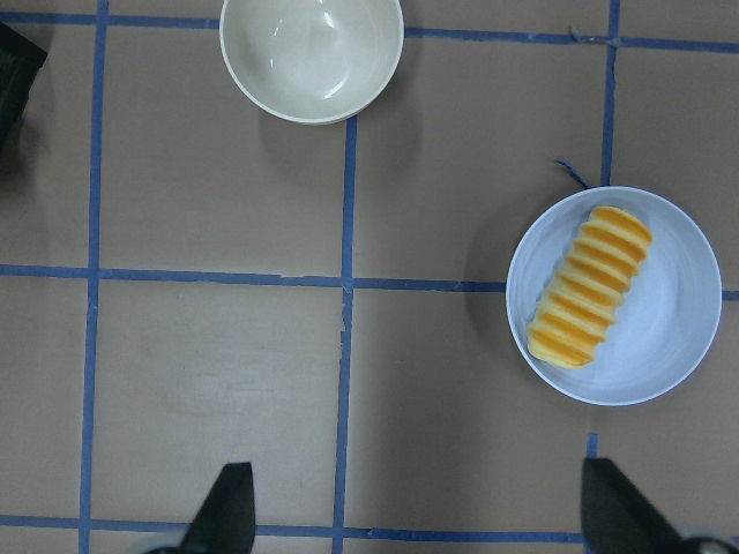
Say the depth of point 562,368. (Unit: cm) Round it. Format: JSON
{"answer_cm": 51}

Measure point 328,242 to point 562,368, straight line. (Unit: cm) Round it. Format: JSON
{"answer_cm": 25}

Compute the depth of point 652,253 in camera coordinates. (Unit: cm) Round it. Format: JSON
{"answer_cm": 52}

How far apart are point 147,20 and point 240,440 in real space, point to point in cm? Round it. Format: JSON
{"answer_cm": 41}

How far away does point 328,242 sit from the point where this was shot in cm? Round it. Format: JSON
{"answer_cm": 51}

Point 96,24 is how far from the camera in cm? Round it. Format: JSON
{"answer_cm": 50}

